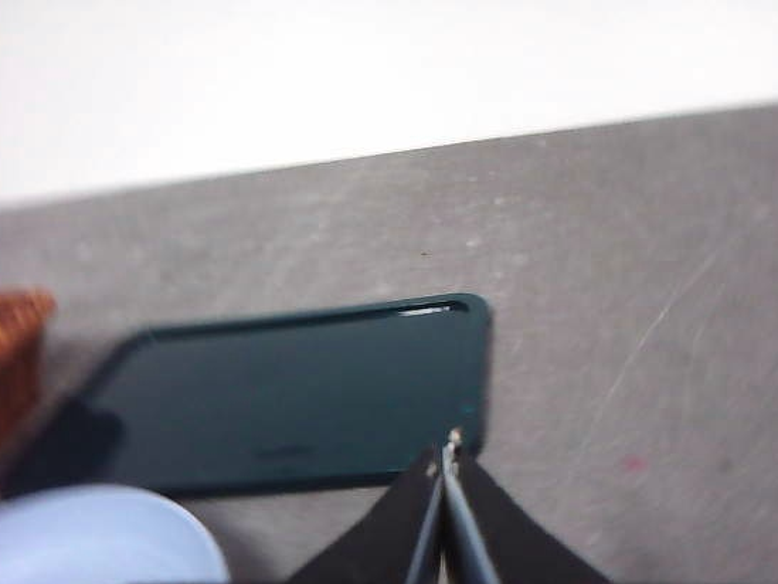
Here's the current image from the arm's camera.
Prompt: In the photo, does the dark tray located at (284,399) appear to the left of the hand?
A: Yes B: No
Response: A: Yes

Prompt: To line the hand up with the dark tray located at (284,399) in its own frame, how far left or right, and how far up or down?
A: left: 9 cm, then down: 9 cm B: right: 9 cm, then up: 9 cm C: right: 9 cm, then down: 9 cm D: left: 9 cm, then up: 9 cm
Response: A: left: 9 cm, then down: 9 cm

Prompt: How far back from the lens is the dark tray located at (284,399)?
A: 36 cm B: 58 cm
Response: A: 36 cm

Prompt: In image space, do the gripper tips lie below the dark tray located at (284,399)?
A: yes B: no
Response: A: yes

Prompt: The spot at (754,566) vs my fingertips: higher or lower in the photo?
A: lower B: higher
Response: A: lower

